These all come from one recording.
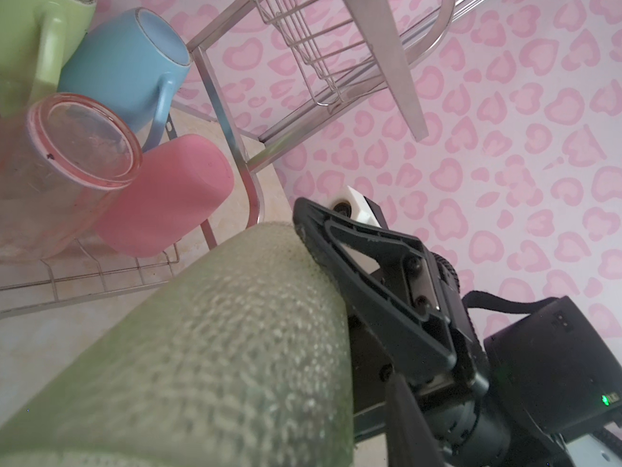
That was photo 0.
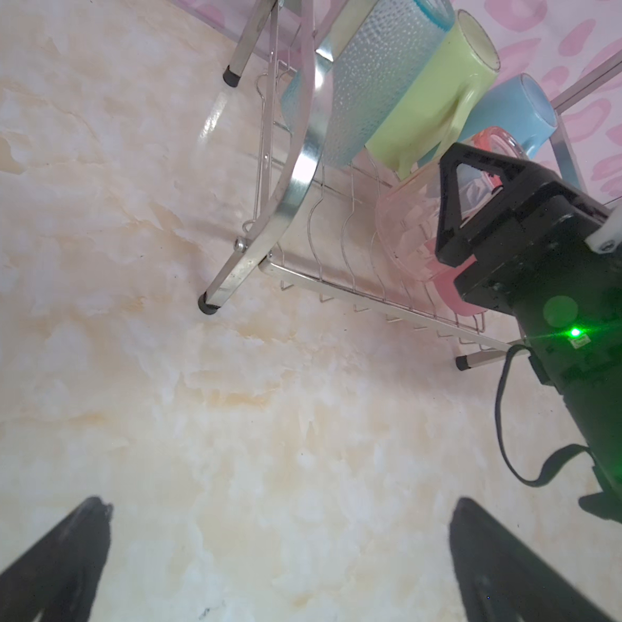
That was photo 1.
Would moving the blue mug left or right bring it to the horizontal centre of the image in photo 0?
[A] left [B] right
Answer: B
